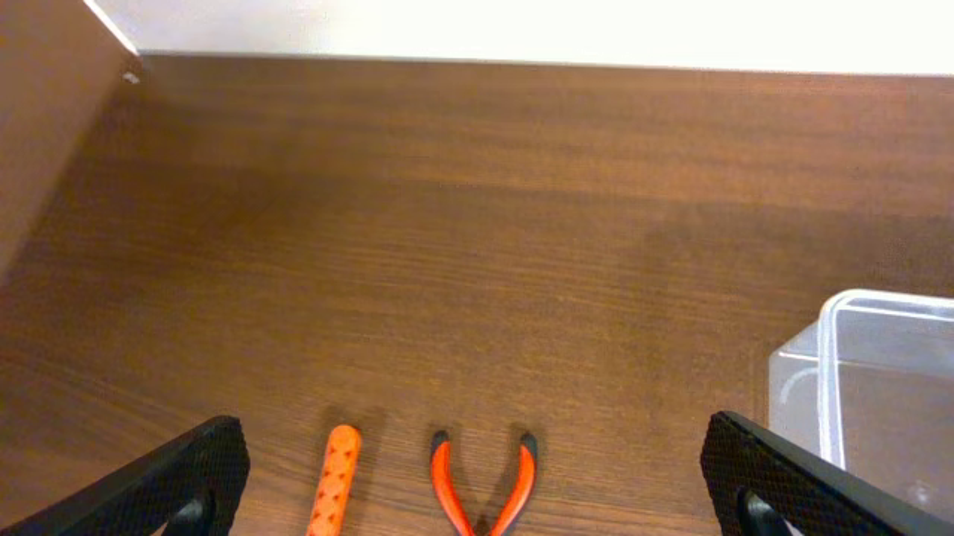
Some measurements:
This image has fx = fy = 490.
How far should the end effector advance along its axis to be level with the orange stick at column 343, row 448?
The orange stick at column 343, row 448: 176 mm.
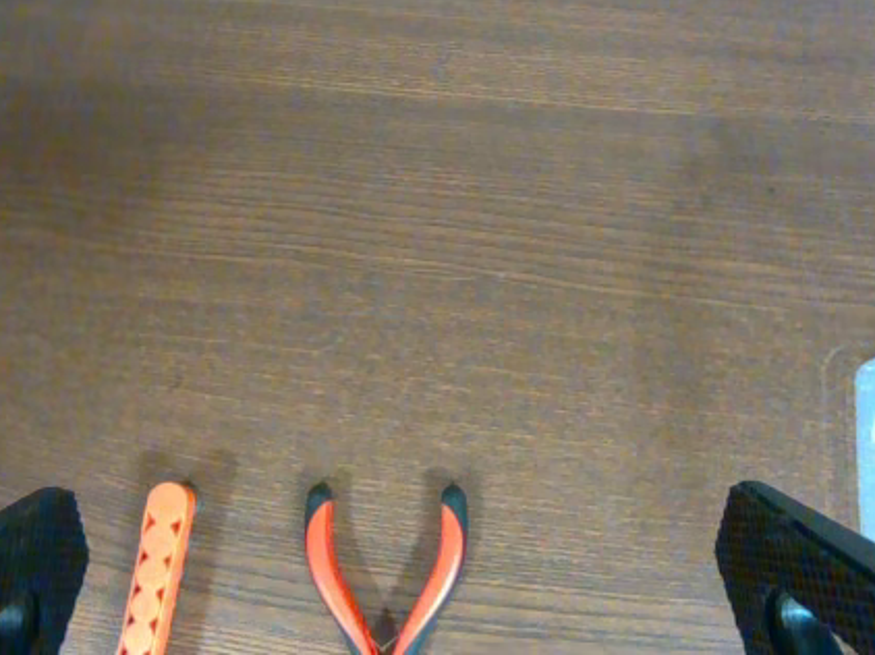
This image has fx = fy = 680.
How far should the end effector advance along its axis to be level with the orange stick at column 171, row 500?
The orange stick at column 171, row 500: 158 mm.
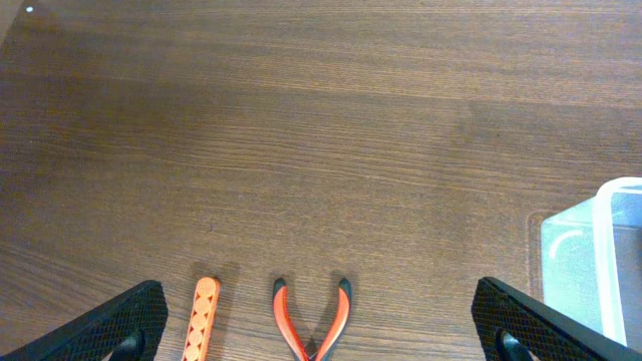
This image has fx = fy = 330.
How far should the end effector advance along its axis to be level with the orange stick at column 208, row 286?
The orange stick at column 208, row 286: 158 mm.
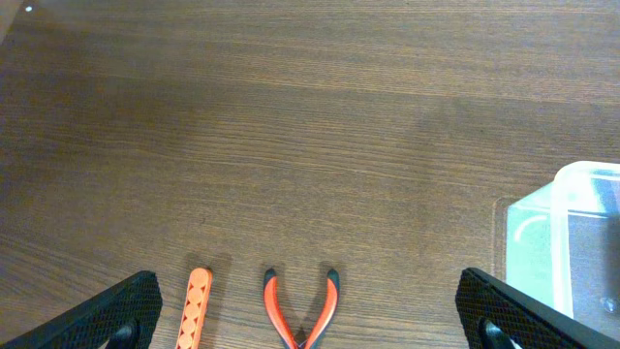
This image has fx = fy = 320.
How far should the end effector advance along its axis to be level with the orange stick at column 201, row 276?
The orange stick at column 201, row 276: 158 mm.
